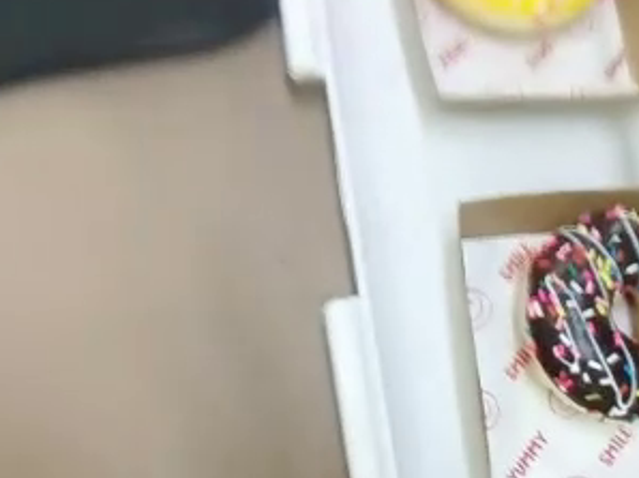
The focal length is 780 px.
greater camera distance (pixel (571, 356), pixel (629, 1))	Pixel (629, 1).
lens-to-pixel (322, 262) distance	33.6 cm.
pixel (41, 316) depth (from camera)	32.2 cm.
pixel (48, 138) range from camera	34.0 cm.
